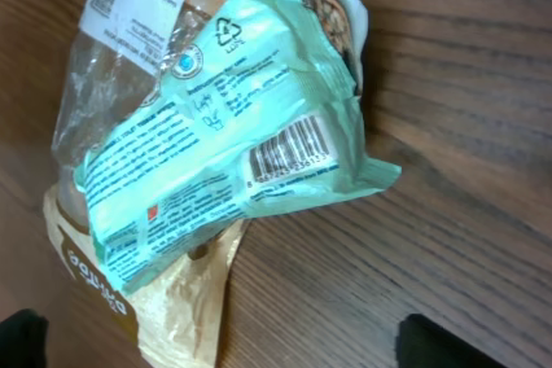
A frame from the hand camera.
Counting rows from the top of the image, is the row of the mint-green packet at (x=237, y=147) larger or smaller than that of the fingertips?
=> Smaller.
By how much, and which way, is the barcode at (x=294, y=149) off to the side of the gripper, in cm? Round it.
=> Right by 2 cm.
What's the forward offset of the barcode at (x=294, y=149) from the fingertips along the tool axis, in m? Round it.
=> Roughly 0.05 m.
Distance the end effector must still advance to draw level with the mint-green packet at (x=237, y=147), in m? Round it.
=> Roughly 0.06 m.
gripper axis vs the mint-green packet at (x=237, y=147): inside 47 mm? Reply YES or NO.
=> YES.
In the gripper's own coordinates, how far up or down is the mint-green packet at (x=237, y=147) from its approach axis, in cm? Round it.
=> Up by 2 cm.
